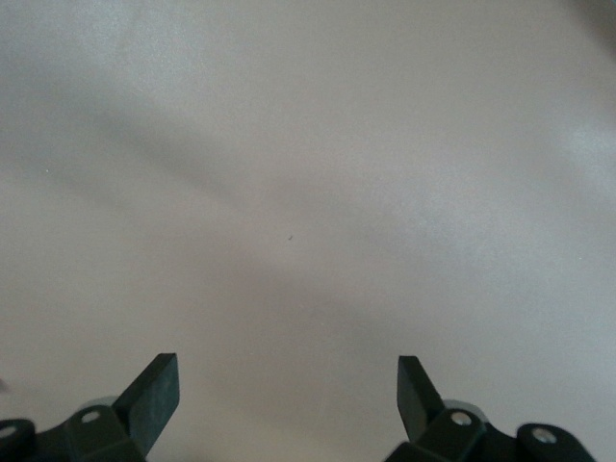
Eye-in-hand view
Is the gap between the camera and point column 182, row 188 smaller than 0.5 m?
yes
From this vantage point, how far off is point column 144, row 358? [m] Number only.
0.352
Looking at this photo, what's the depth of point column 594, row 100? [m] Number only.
0.322
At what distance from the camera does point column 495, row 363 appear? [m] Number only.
0.393
